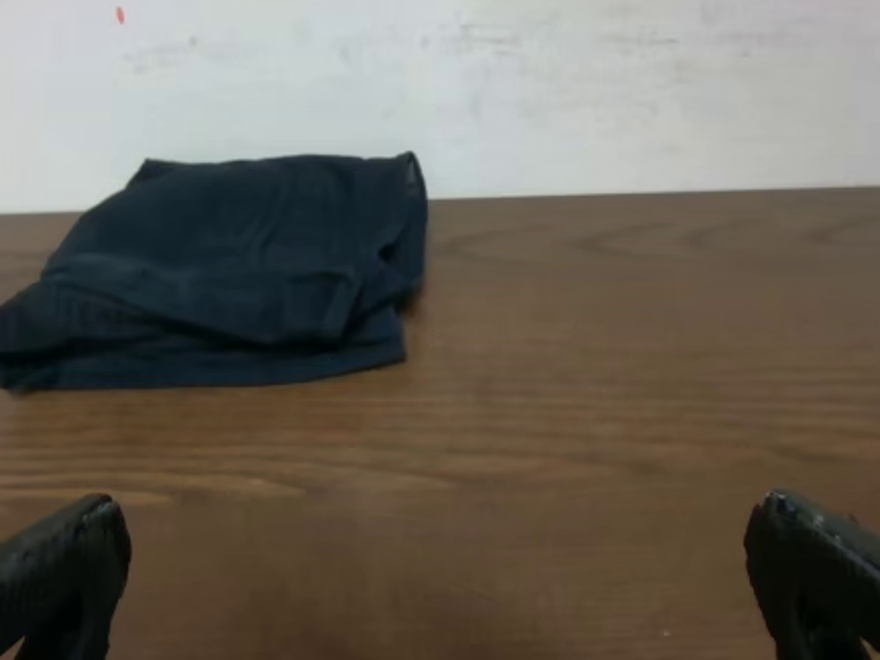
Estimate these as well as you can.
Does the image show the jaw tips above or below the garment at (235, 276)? The jaw tips appear below the garment at (235, 276) in the image.
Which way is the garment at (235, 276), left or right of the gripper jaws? Aligning the TCP with the garment at (235, 276) requires a shift to the left.
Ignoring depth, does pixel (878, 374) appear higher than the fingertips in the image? Yes.
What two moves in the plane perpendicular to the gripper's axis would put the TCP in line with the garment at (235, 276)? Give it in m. The in-plane displacement from the gripper axis to the garment at (235, 276) amounts to 0.127 meters left and 0.097 meters down.
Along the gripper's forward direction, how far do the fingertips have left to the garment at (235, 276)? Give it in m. Counting only the direction the gripper points, the garment at (235, 276) is ahead of the jaw tips by 0.299 meters.
